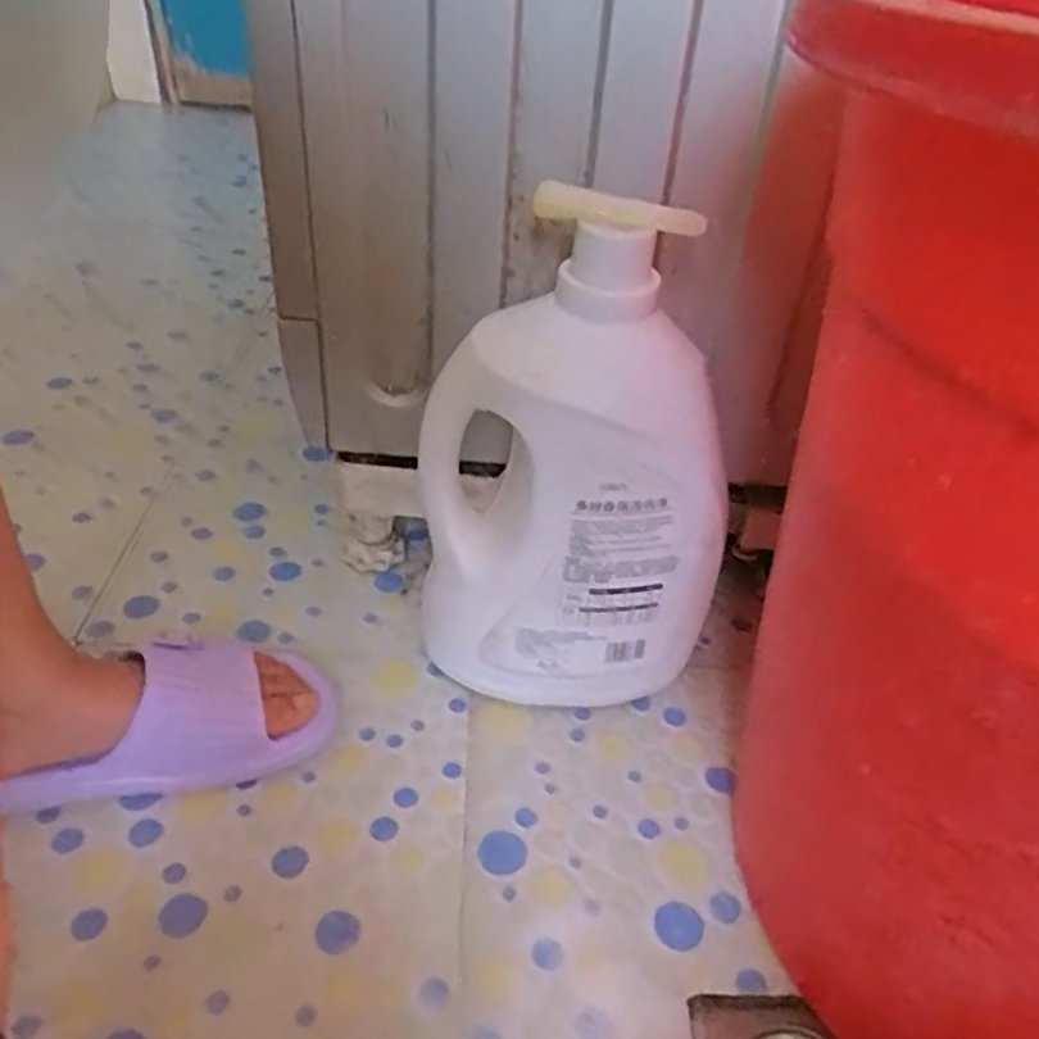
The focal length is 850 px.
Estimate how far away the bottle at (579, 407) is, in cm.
56.2
